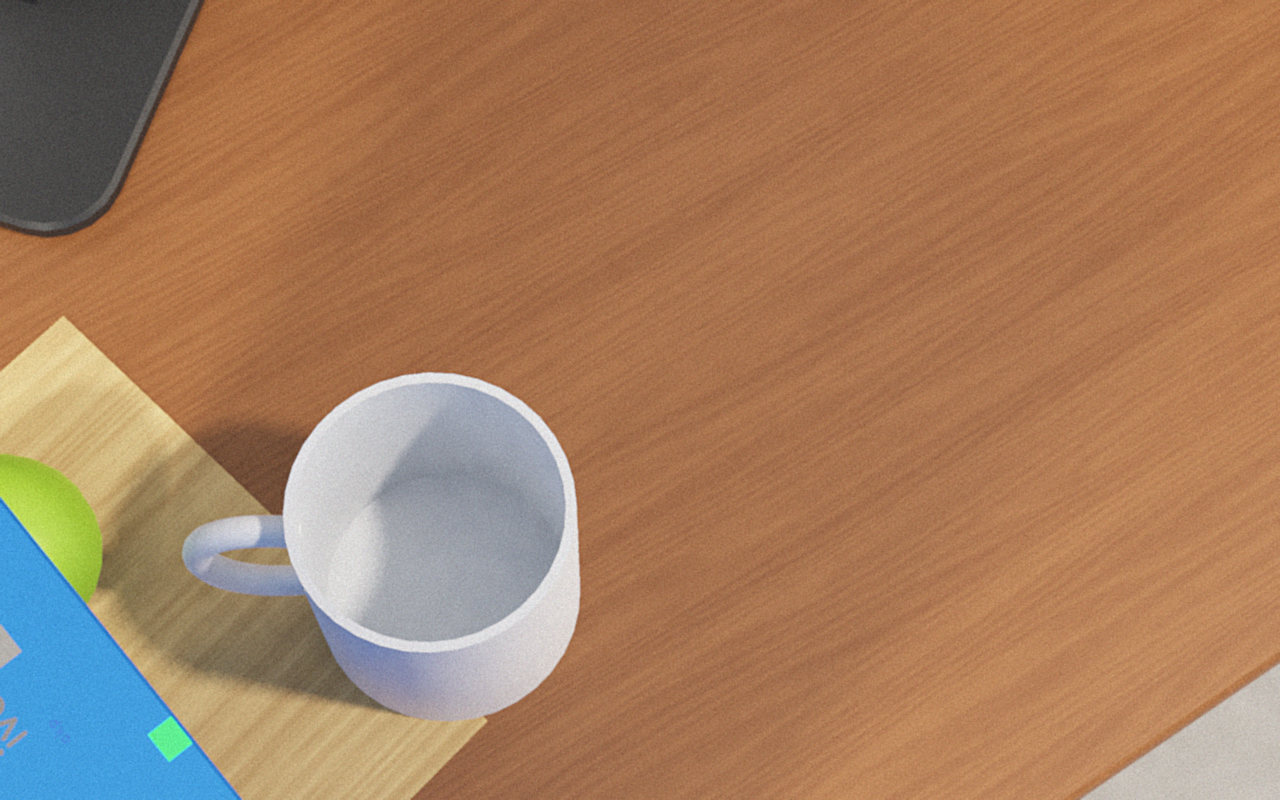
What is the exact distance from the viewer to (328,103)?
2.831 feet

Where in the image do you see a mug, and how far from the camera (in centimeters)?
[422, 545], 80.1 centimeters

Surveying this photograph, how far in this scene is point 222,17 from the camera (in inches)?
34.43

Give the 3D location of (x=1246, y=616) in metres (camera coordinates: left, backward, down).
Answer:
(-0.205, -0.801, 0.073)

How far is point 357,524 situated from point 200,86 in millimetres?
180

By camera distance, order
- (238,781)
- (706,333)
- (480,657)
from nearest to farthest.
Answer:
(480,657), (238,781), (706,333)

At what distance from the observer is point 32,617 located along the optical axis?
1.556 ft

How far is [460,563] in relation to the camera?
0.799m

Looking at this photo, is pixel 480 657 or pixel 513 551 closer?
pixel 480 657

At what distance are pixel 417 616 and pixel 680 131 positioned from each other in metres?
0.203

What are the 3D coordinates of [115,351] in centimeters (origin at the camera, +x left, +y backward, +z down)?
(18.3, -82.9, -1.7)

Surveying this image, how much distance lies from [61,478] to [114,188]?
12.4cm

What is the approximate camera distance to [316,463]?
730mm

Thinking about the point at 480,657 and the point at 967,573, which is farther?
the point at 967,573

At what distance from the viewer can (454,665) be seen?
71.5cm

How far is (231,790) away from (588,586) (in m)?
0.345

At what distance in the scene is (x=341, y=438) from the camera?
29.00 inches

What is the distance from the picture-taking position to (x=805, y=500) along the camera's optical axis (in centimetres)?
81.3
